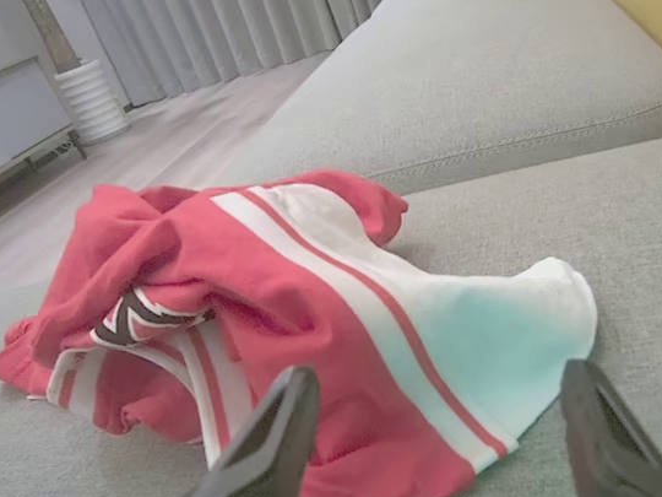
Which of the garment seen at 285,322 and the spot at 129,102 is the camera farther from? spot at 129,102
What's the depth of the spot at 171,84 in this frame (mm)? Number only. 4157
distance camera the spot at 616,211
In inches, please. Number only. 11.2
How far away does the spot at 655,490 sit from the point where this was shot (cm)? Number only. 6.9
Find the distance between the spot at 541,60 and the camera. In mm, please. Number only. 672
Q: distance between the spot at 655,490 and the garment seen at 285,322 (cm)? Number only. 12.1
